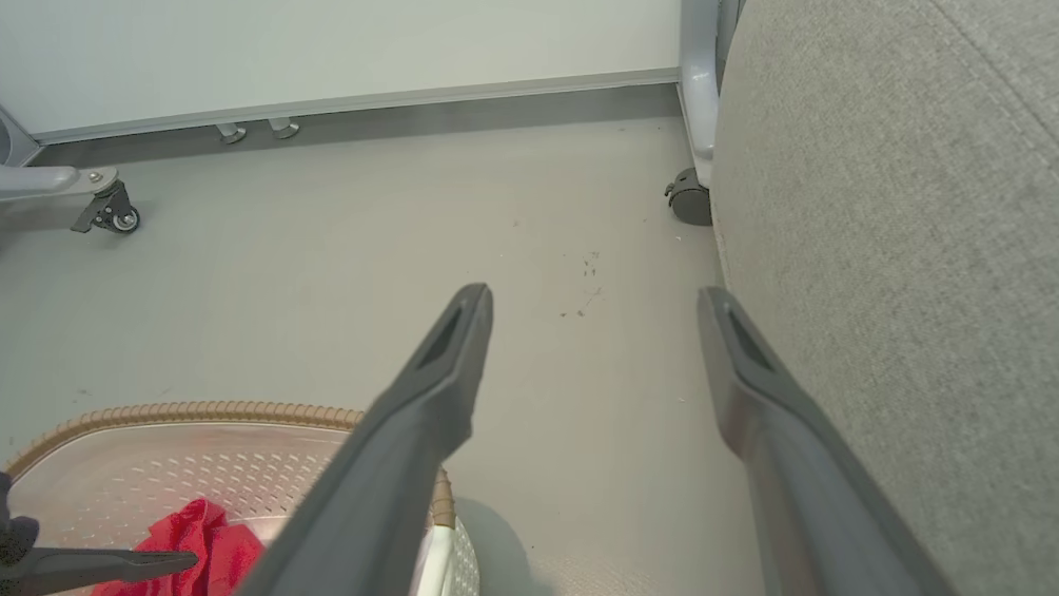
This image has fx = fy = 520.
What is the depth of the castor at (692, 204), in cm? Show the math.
True span ≈ 5.9 cm
Endpoints: (675, 178), (706, 225)
Apparent span = √((706 − 675)² + (225 − 178)²) = 56 px
Distance from the camera = focal length × true span ÷ apparent span = 520 × 5.9 ÷ 56 = 54.8 cm
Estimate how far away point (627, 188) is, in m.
0.601
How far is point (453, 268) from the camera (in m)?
0.554
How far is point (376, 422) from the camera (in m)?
0.076
